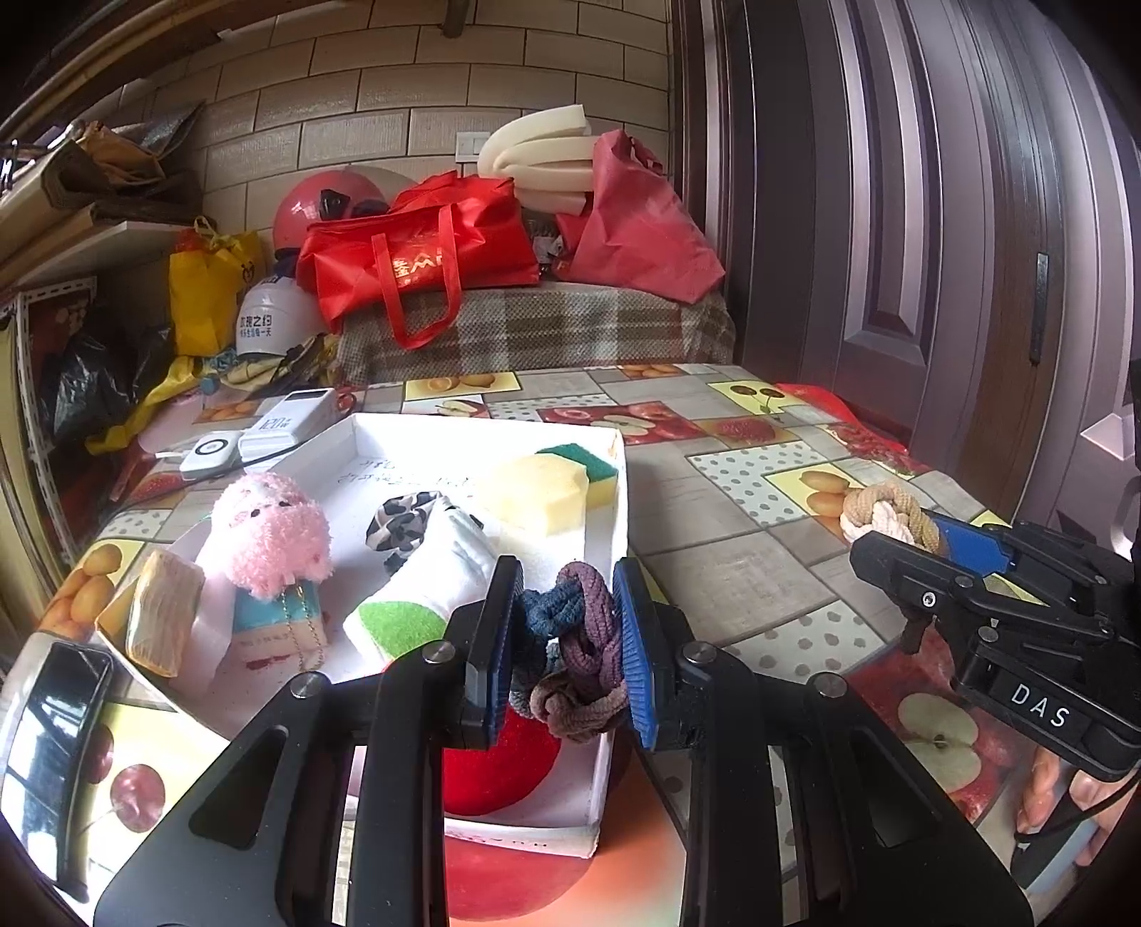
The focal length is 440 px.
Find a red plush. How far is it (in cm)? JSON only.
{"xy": [481, 780], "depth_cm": 10.4}
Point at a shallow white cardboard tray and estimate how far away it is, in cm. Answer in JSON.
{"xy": [370, 458], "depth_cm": 37.7}
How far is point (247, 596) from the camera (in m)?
0.16
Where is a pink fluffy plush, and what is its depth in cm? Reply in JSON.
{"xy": [271, 533], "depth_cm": 16.2}
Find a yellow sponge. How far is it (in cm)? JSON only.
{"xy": [536, 493], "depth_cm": 24.3}
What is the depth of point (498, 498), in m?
0.25
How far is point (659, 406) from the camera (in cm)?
53.3
